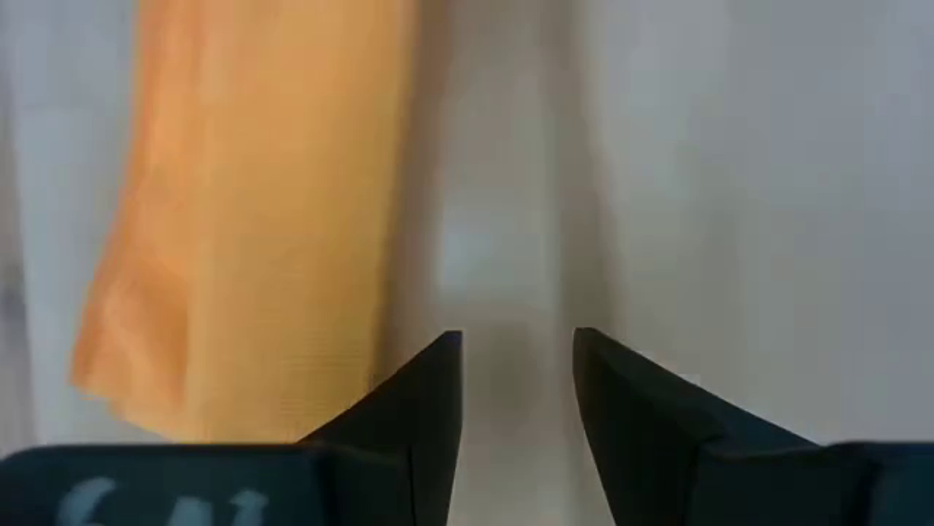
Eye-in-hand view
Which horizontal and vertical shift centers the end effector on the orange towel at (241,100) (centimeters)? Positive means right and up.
-7.5, +5.5
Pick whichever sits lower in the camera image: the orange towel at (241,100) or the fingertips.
The fingertips
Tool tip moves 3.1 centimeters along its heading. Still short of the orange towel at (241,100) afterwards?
Yes
